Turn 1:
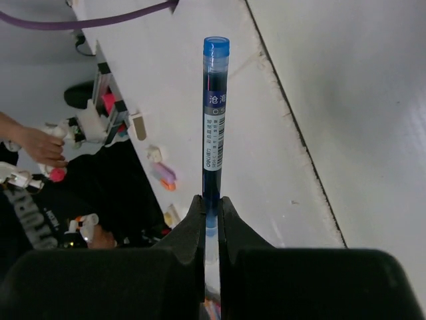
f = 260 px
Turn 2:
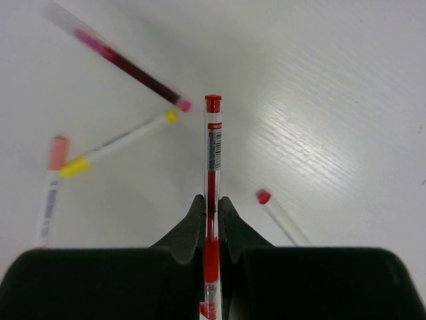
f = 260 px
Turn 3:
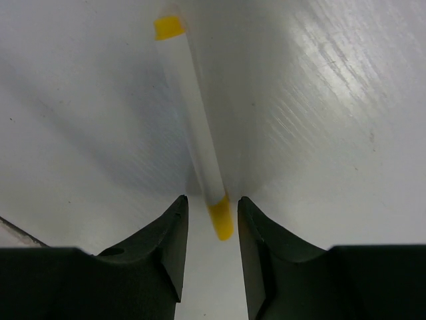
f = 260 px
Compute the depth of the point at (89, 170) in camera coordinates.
15.5 centimeters from the camera.
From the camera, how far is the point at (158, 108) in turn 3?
Depth: 12.6 centimeters.
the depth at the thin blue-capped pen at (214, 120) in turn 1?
Depth: 11.0 centimeters.
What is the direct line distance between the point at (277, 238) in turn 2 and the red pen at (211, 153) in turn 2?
About 15.1 centimeters.
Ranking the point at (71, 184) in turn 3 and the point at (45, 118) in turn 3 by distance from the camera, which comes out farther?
The point at (71, 184) in turn 3 is further.
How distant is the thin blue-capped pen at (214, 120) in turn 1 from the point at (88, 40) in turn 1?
I get 83.3 centimeters.
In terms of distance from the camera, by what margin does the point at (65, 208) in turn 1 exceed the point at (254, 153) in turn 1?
Estimated 58.5 centimeters.
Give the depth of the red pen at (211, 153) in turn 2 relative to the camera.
Somewhere near 13.3 centimeters.
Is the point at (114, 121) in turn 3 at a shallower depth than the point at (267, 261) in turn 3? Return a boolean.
false
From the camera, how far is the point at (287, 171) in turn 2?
Its depth is about 23.3 centimeters.
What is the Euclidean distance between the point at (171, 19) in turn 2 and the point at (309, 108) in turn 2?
They're about 13.4 centimeters apart.
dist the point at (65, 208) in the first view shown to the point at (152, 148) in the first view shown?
About 51.4 centimeters apart.
